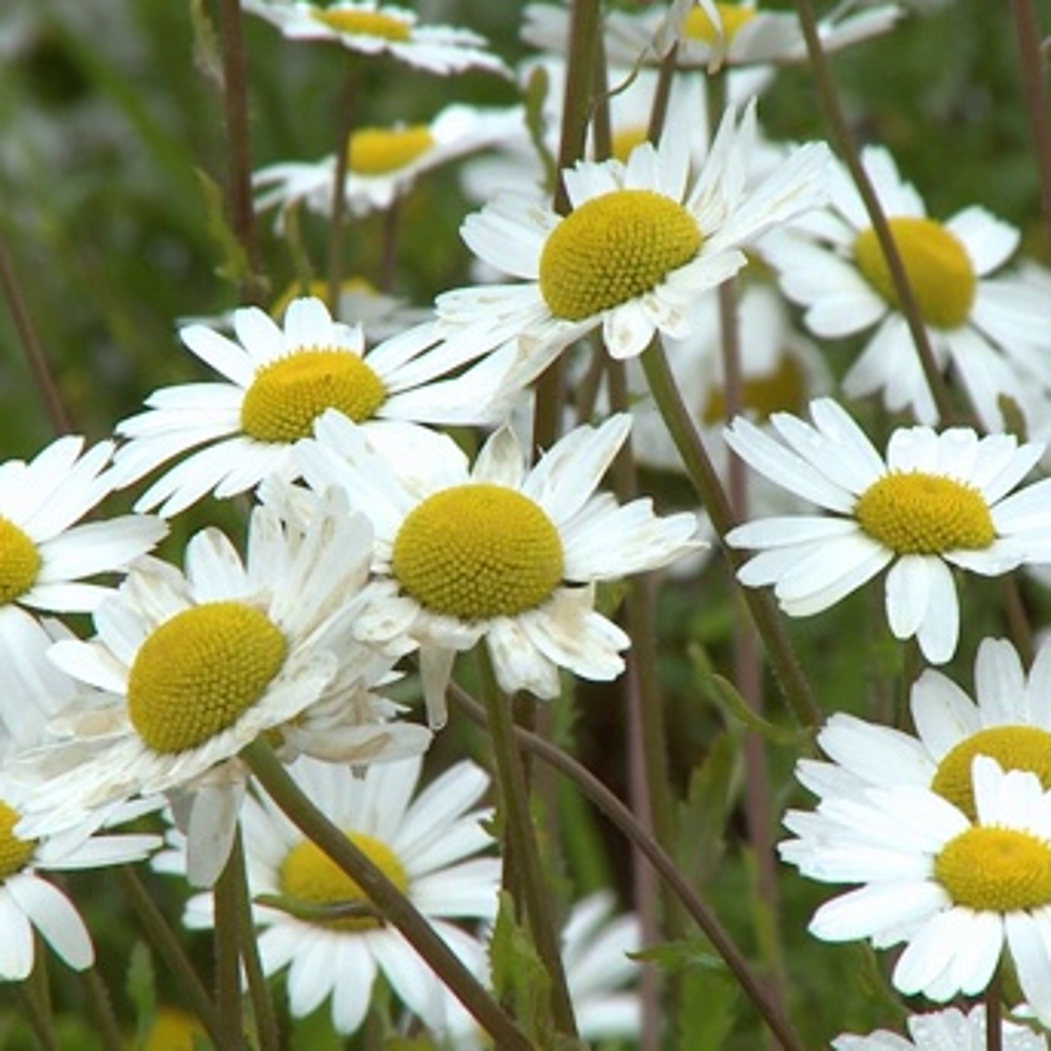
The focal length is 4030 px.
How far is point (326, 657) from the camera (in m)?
0.406
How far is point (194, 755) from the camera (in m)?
0.408
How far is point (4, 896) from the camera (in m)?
0.451
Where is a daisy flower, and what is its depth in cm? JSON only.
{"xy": [1024, 733], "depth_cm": 44.0}
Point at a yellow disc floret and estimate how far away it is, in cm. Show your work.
Location: (479, 553)
Endpoints: (393, 550), (562, 556)
Size in the image = sqrt((562 - 393)^2 + (556 - 550)^2) = 169 px
True size: about 1.8 cm
Distance = focal length * true size / size in the image = 4030 * 1.8 / 169 = 42.9 cm
